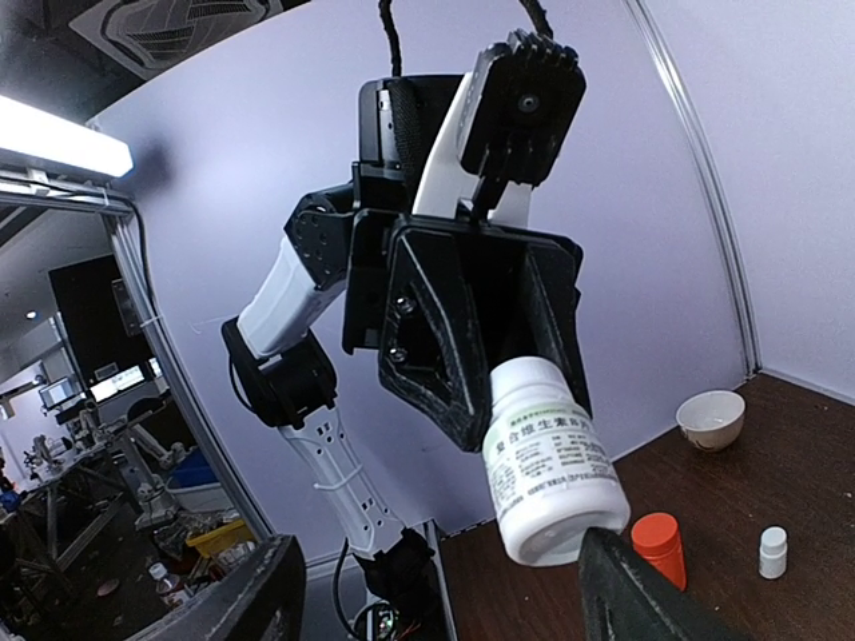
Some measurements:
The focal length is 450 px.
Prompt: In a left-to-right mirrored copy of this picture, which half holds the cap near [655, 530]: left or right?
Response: left

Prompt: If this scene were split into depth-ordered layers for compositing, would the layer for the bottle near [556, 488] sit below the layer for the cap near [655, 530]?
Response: no

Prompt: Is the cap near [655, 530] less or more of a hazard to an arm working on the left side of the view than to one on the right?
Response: less

